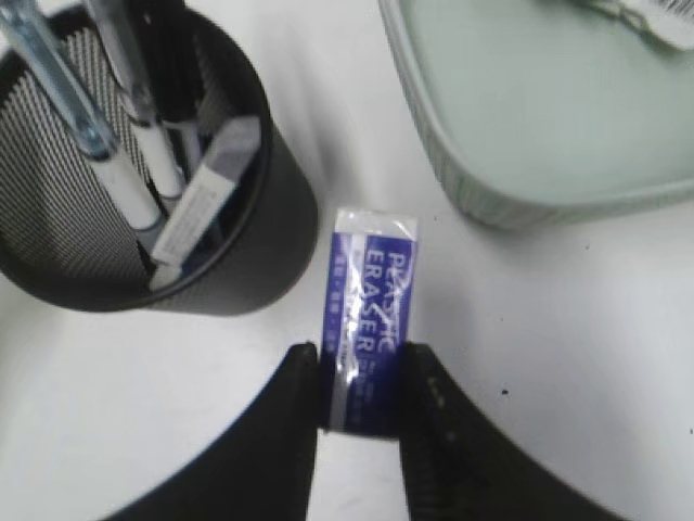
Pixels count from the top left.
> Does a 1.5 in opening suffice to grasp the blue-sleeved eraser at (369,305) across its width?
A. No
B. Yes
B
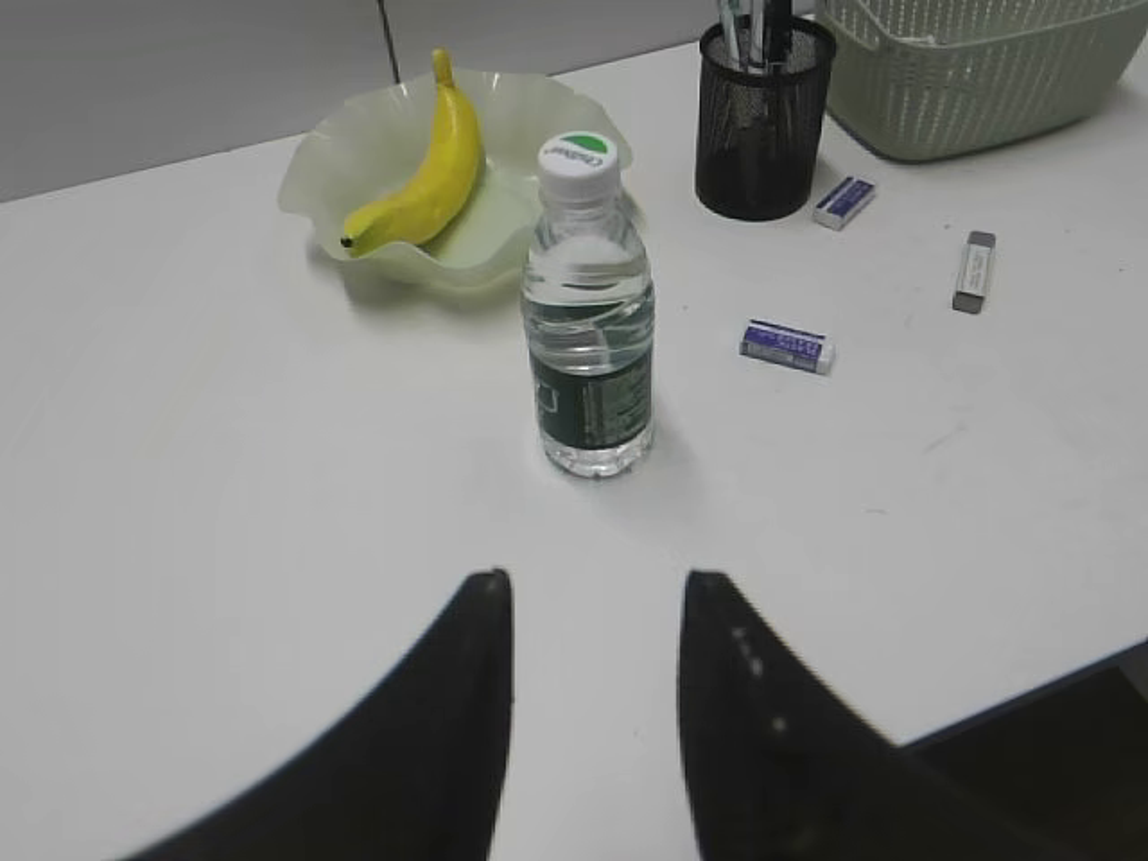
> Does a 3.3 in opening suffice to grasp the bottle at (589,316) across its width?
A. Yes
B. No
A
